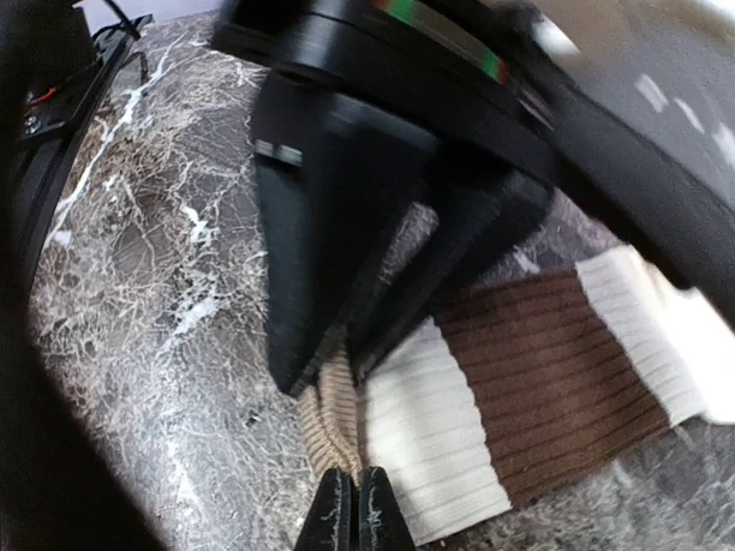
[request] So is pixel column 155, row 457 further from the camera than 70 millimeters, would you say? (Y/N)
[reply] Y.
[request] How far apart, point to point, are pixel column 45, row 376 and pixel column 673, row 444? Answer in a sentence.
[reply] The distance is about 231 millimeters.
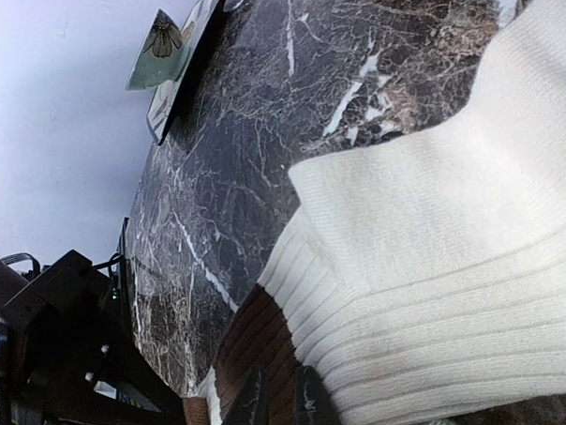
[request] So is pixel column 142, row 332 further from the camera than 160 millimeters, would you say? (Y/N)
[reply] Y.
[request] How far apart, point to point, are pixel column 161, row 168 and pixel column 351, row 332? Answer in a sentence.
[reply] The distance is about 335 millimeters.
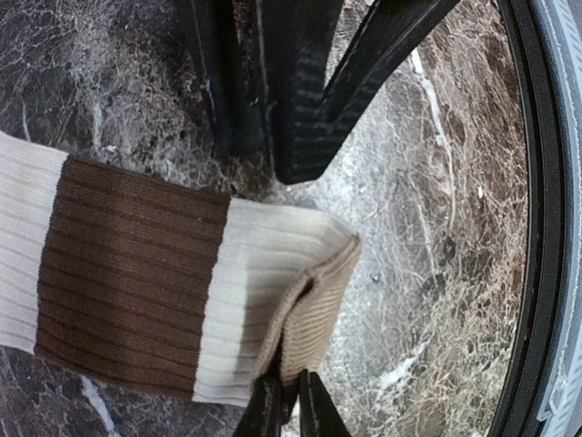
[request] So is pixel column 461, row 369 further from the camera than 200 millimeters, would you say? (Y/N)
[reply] N.
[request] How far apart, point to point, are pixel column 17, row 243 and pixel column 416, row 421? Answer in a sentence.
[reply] The distance is about 188 millimeters.
